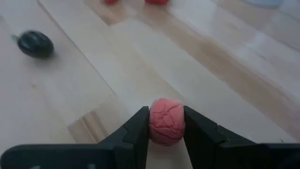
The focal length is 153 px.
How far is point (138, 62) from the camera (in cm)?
15.2
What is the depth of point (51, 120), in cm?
11.4
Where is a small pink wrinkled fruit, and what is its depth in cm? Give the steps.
Location: (167, 124)
Endpoints: (167, 98), (167, 145)
Size in pixels = 145 - 98 = 47 px
True size: about 2.9 cm
Distance from the camera = focal length * true size / size in pixels = 153 * 2.9 / 47 = 9.4 cm
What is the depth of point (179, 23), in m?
0.192
